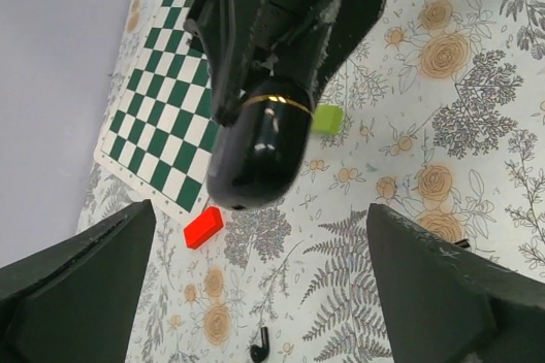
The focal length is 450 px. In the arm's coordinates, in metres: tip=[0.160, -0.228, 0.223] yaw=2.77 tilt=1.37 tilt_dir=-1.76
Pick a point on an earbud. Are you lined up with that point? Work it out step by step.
Earbud: pixel (258, 350)
Going straight down, the gripper lands at: (258, 214)
Offset right in the picture ≈ -0.192 m
Offset up in the picture ≈ -0.037 m
Picture right, in the arm's axes = (cos(yaw), sin(yaw)) = (cos(2.77), sin(2.77)) = (-0.932, 0.363)
Picture up, in the arm's axes = (-sin(yaw), cos(yaw)) = (-0.363, -0.932)
Move = offset right × picture right + offset up × picture up = -0.192 × (-0.932, 0.363) + (-0.037) × (-0.363, -0.932) = (0.192, -0.035) m
Goal = tip + move = (0.160, -0.228) + (0.192, -0.035) = (0.352, -0.263) m
Distance to move = √(0.192² + (-0.035)²) = 0.195 m
Lined up (within 0.02 m)? 0.195 ≥ 0.02, so no
